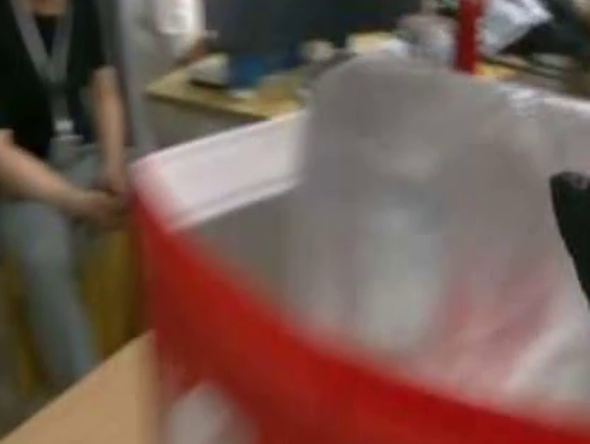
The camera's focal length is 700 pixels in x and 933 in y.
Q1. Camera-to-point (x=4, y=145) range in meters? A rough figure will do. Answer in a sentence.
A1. Point (x=4, y=145) sits about 1.8 m away.

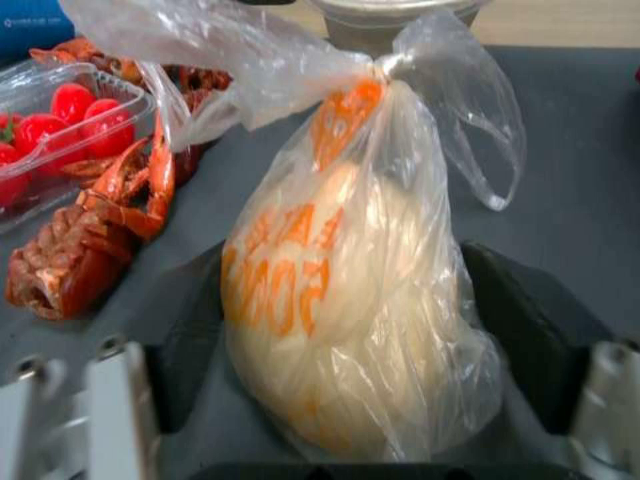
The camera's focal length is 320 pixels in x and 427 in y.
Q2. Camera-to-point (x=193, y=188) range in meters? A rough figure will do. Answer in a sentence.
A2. Point (x=193, y=188) sits about 0.2 m away.

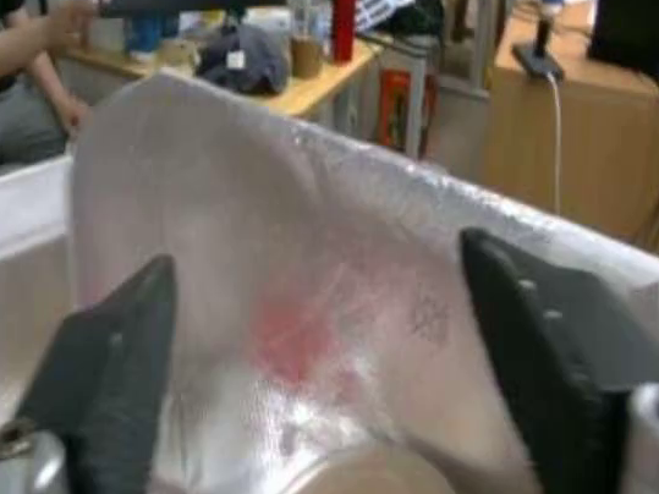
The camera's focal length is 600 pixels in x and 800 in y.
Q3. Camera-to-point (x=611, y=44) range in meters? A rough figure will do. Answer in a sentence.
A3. Point (x=611, y=44) sits about 1.3 m away.

